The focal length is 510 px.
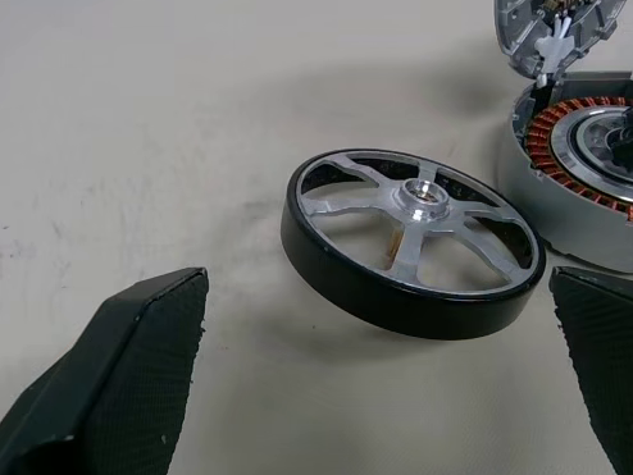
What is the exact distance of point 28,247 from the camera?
0.595 feet

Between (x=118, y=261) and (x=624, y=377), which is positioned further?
(x=118, y=261)

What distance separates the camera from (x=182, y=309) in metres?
0.088

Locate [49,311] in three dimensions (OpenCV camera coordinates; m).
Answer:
(-0.085, 0.024, 0.161)

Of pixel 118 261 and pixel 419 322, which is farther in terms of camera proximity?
pixel 118 261

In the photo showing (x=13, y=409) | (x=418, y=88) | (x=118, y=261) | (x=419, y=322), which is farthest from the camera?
(x=418, y=88)

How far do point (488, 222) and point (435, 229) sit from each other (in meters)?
0.026

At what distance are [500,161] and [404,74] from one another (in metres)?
0.084

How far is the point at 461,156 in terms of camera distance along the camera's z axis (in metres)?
0.221

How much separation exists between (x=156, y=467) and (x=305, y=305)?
0.094 m

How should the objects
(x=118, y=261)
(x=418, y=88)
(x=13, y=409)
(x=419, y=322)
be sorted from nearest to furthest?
(x=13, y=409)
(x=419, y=322)
(x=118, y=261)
(x=418, y=88)

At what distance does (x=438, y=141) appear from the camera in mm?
227

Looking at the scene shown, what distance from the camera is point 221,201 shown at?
20.1 centimetres

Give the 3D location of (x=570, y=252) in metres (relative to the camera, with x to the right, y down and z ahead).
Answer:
(0.094, 0.006, 0.179)

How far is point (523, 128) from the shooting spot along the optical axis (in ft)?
0.667

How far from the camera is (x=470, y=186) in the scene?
18.2cm

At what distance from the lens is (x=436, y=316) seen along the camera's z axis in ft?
0.425

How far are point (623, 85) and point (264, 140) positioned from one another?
16.1 cm

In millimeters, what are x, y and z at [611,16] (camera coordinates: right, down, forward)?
(131, -99, 213)

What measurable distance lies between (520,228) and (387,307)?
65mm

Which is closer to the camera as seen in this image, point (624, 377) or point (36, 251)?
point (624, 377)

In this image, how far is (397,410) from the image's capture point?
0.138 meters

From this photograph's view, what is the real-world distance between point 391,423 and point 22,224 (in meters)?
0.152
